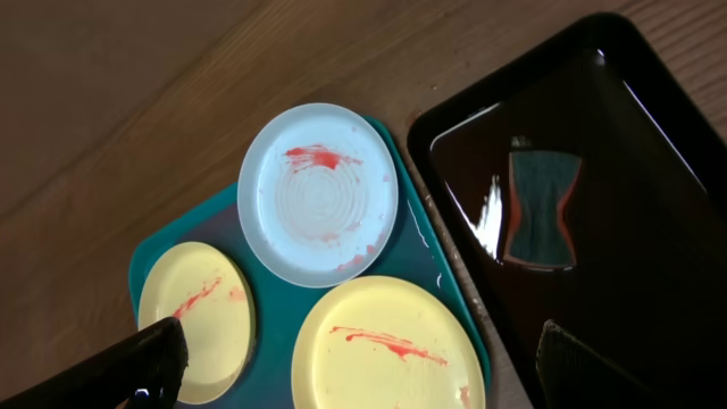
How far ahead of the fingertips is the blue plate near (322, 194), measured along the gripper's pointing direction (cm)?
About 28.7 cm along the axis.
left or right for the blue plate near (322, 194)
The answer is left.
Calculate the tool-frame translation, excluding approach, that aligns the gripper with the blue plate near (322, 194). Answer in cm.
It's 4.2 cm to the left and 8.3 cm down.
